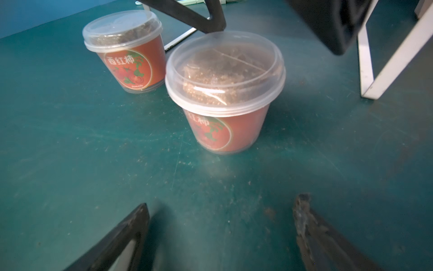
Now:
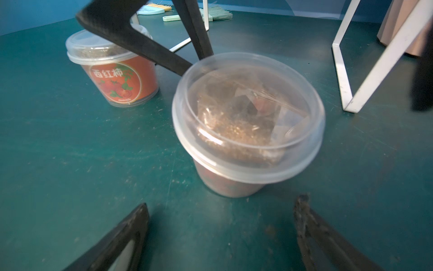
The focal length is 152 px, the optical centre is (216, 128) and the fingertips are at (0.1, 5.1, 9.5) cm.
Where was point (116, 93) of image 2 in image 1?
[129, 79]
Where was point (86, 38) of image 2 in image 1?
[101, 26]
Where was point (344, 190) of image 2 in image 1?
[352, 178]
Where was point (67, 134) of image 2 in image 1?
[88, 117]
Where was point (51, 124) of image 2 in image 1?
[74, 108]
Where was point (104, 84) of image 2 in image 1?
[118, 71]
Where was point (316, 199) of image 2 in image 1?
[320, 185]
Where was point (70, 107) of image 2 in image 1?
[90, 94]
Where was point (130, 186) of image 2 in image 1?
[141, 165]
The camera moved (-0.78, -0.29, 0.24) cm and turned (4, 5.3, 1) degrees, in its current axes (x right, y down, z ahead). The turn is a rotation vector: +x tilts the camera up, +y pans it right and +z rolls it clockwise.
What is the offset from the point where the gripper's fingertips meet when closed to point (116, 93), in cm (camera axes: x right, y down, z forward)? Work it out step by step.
Match in image 1: (129, 79)
Lens distortion: small
Without the rotation = (129, 79) rotated by (-4, -5.3, -1) degrees = (110, 90)
Disparity in x = 110 − 116 = -6 px, too small to triangulate
Depth by eye ≈ 16.9 cm
Right of the camera ≈ -11.1 cm
Down from the camera ≈ -3.7 cm
Offset = (right, down, depth) − fingertips = (-11.1, -3.7, 16.9) − (0.1, 5.1, 9.5) = (-11.2, -8.8, 7.4) cm
Between the fingers? no
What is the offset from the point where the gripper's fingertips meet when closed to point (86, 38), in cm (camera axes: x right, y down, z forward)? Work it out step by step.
Match in image 1: (101, 26)
Lens distortion: small
Without the rotation = (101, 26) rotated by (-4, -5.3, -1) degrees = (81, 36)
Disparity in x = 81 − 86 = -5 px, too small to triangulate
Depth by eye ≈ 14.9 cm
Right of the camera ≈ -12.8 cm
Down from the camera ≈ -8.2 cm
Offset = (right, down, depth) − fingertips = (-12.8, -8.2, 14.9) − (0.1, 5.1, 9.5) = (-12.9, -13.3, 5.4) cm
Between the fingers? no
